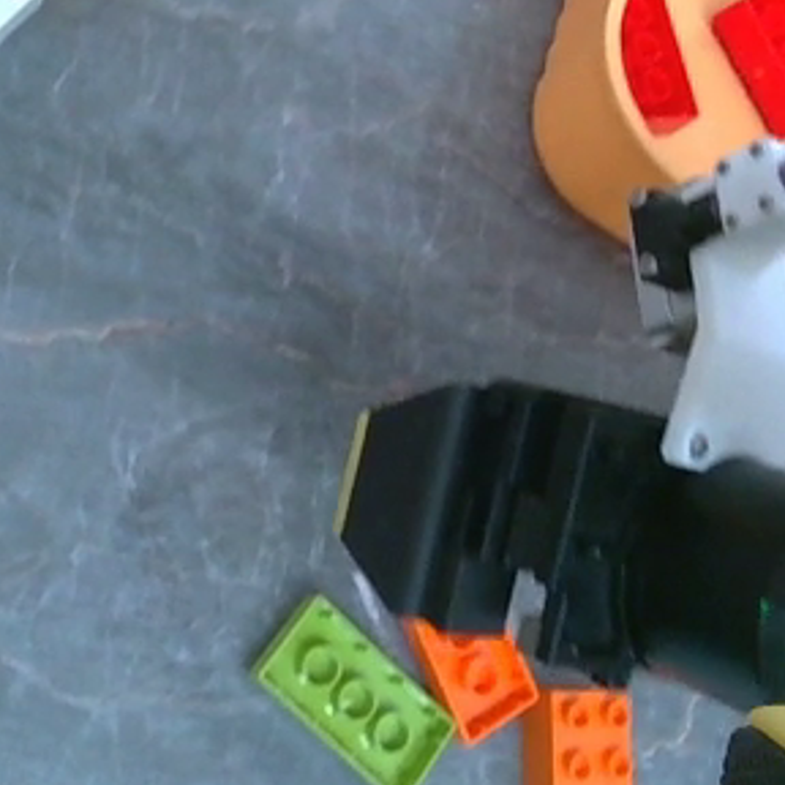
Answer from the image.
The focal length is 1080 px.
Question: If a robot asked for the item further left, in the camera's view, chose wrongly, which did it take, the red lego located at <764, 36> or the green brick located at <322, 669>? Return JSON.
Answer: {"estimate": "the red lego"}

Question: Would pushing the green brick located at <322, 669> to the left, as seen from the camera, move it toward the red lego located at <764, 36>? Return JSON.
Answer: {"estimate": "no"}

